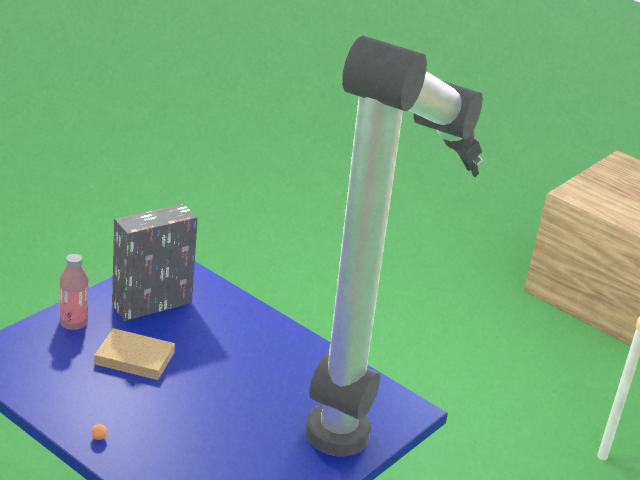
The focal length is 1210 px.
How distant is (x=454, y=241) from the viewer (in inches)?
164.15

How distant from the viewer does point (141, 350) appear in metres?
2.340

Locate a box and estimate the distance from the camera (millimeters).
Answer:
[153,261], 2414 millimeters

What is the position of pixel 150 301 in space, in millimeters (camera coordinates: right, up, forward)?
(-344, -125, 2464)

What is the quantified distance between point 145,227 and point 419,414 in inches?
25.23

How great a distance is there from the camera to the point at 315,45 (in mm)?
5480

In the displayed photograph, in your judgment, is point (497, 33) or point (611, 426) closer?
point (611, 426)

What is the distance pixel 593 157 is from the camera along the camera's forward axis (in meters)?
4.835

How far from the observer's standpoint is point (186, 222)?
2411 mm

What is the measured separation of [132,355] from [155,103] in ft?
8.578

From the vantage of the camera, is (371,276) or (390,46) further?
(371,276)

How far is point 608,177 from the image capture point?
388.4 cm

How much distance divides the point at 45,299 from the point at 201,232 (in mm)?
627

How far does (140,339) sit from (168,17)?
343.7 centimetres

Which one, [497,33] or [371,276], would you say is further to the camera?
[497,33]

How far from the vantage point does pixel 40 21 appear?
5.365m

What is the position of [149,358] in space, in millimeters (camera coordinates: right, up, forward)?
(-326, -227, 2322)

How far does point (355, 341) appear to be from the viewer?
81.23 inches
